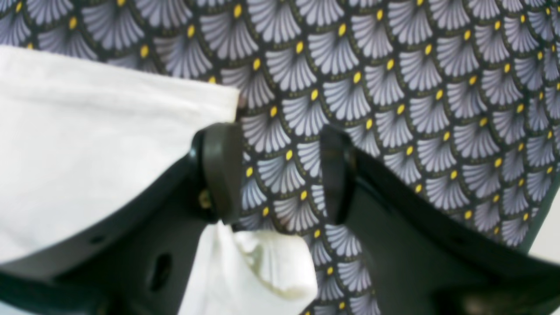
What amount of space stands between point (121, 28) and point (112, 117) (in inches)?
1.86

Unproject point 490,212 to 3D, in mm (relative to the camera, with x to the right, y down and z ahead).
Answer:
(156, 41, 176)

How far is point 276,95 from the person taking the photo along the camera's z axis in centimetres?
14.2

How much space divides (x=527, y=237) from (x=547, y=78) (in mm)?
122

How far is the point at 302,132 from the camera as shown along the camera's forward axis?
148 mm

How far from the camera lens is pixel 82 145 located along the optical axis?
13.1cm

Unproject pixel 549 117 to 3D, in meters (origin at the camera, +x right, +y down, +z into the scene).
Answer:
(0.194, -0.029, 0.169)

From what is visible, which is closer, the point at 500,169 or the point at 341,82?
the point at 341,82

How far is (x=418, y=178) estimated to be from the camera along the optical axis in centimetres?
16.3

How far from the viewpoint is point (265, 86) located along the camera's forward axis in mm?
140

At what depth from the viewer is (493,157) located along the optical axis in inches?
6.62

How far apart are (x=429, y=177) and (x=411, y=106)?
0.052 metres

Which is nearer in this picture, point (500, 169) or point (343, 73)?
point (343, 73)

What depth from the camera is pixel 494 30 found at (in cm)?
15.3

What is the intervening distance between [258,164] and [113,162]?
0.268 feet

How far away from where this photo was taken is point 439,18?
0.481 feet

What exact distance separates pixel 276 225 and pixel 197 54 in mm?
113

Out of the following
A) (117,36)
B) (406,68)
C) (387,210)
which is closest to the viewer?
(387,210)

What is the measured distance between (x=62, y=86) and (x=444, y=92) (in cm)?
22.4

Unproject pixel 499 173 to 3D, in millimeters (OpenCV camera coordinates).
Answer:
(158, 12, 171)

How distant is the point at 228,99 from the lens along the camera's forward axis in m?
0.137

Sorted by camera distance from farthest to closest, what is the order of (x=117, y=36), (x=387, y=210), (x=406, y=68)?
1. (x=406, y=68)
2. (x=117, y=36)
3. (x=387, y=210)

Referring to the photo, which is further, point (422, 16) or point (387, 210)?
point (422, 16)
